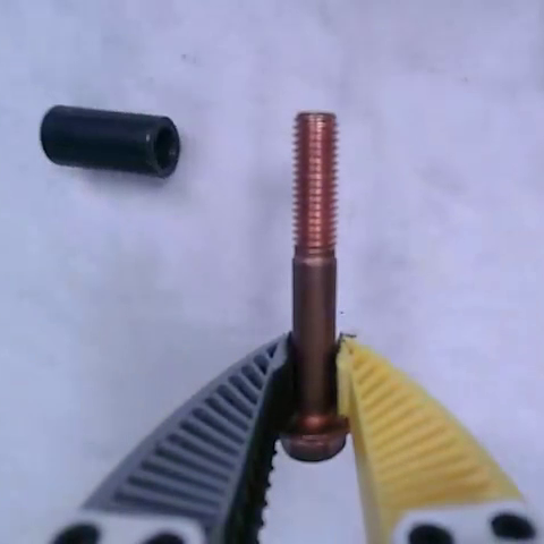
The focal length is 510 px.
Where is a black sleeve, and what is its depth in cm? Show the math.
Position in the image: (110, 141)
Opposite edges: (106, 168), (113, 111)
Size in the image = sqrt((113 - 106)^2 + (168 - 111)^2) = 57 px
Actual size ≈ 1.7 cm
Depth = focal length * actual size / size in the image = 510 * 1.7 / 57 = 15.2 cm
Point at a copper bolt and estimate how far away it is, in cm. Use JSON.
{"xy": [314, 226], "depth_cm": 11.4}
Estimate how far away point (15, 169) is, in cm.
17.3
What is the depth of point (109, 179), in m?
0.168
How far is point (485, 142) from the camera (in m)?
0.146
